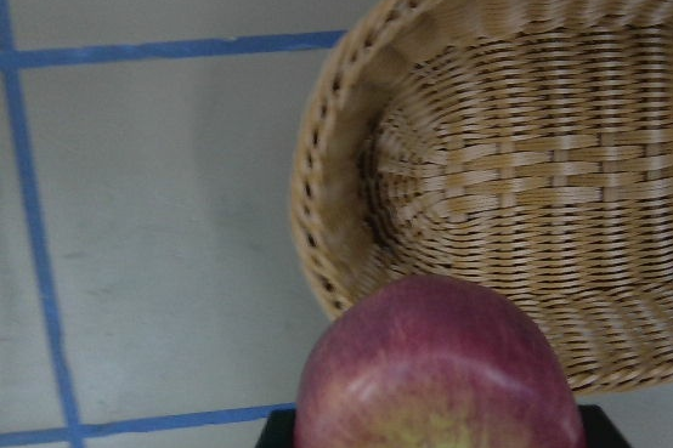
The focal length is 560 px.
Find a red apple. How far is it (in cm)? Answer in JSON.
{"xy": [437, 423], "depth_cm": 12.0}
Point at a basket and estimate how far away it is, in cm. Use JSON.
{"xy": [547, 168], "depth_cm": 35.0}
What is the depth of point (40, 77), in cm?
32.6
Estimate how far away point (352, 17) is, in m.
0.335
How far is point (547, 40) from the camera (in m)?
0.340
